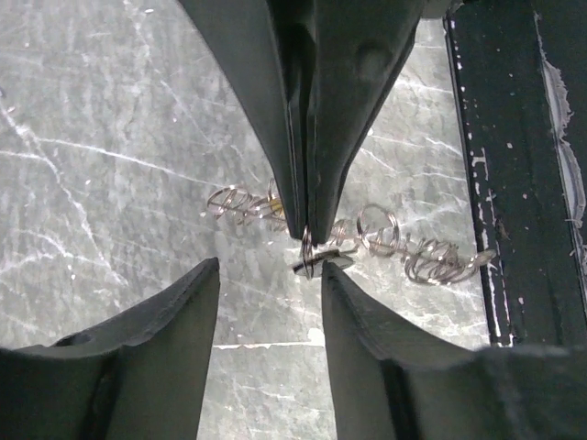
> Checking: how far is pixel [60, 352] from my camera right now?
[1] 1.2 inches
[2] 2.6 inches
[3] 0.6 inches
[2]
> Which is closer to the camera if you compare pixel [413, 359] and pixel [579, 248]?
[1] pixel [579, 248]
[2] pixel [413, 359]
[2]
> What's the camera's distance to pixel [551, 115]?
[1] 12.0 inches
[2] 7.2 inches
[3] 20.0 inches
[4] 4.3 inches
[1]
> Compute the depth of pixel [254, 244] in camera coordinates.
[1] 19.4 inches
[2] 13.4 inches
[2]
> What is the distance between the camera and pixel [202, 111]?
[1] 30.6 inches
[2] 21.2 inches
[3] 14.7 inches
[3]
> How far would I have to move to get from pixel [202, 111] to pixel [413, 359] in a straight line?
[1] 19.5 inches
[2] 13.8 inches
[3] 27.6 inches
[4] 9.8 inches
[2]
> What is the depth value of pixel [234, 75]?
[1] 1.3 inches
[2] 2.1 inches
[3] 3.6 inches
[3]
